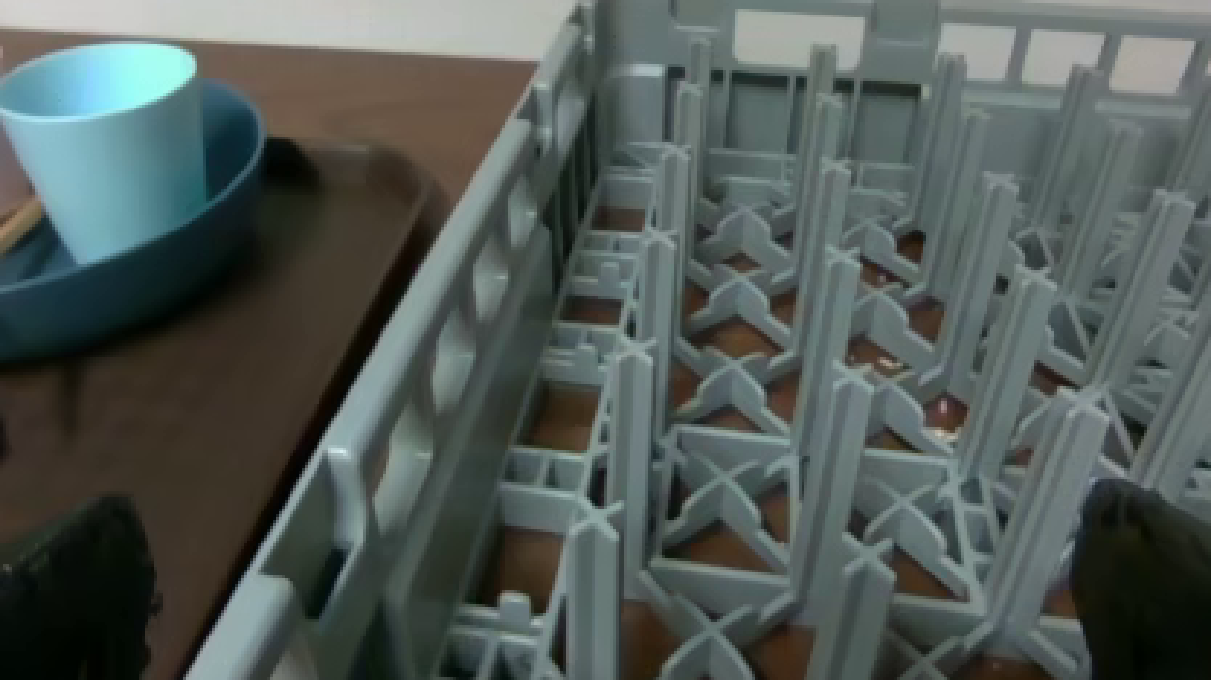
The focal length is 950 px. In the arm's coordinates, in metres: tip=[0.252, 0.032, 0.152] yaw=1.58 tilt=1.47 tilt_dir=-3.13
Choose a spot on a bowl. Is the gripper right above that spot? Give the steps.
Bowl: at (47, 303)
Going straight down, the gripper lands: below the picture
Gap right in the picture: about -0.198 m
Gap up in the picture: about 0.212 m
Picture right, in the arm's axes = (cos(yaw), sin(yaw)) = (cos(1.58), sin(1.58)) = (-0.009, 1.000)
Picture up, in the arm's axes = (-sin(yaw), cos(yaw)) = (-1.000, -0.009)
Move = gap right * picture right + gap up * picture up = -0.198 * (-0.009, 1.000) + 0.212 * (-1.000, -0.009) = (-0.210, -0.200) m
Goal = tip + move = (0.252, 0.032) + (-0.210, -0.200) = (0.042, -0.168) m
Length of the move = sqrt((-0.210)^2 + (-0.200)^2) = 0.290 m
Lined up (within 0.02 m)? 0.290 >= 0.02, so no
